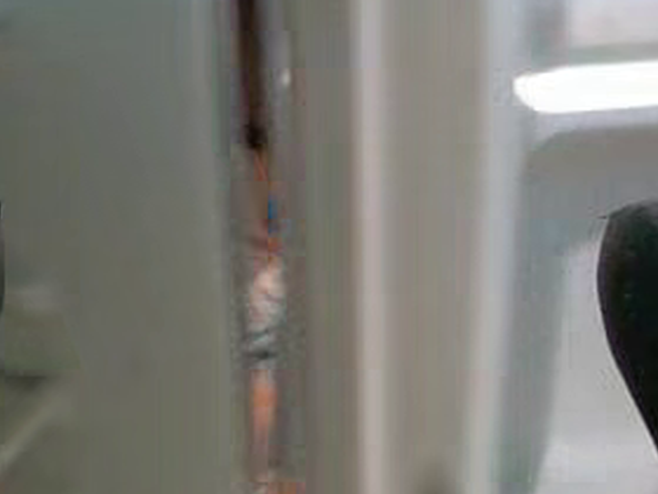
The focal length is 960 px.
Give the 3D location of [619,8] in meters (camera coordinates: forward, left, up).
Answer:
(0.274, -0.082, 0.068)

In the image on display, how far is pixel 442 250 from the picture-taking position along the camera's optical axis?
0.929 ft

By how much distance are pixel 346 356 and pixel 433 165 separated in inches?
2.99

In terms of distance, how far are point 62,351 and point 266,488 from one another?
0.109 metres

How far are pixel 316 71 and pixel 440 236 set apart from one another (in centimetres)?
6.0

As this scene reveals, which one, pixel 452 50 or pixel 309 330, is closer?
pixel 452 50

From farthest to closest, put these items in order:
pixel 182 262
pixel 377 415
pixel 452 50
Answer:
1. pixel 182 262
2. pixel 377 415
3. pixel 452 50

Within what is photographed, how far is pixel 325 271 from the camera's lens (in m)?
0.310

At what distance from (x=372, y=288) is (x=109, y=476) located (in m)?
0.221

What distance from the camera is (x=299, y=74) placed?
0.290 m

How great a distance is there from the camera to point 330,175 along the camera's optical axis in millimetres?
288

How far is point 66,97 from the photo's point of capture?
13.83 inches

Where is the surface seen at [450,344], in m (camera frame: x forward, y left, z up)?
(0.298, -0.037, -0.029)

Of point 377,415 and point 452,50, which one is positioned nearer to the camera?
point 452,50

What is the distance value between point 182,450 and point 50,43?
19.8cm

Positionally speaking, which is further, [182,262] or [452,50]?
[182,262]

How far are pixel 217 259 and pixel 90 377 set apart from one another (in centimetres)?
9.4

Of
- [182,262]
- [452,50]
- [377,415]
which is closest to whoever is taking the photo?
[452,50]

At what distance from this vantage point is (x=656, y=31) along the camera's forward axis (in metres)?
0.276

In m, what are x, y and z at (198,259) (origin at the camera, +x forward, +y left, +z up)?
(0.381, 0.052, -0.005)

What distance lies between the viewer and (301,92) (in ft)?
0.956

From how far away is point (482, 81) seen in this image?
0.262 metres

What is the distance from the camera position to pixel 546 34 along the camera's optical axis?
0.903ft
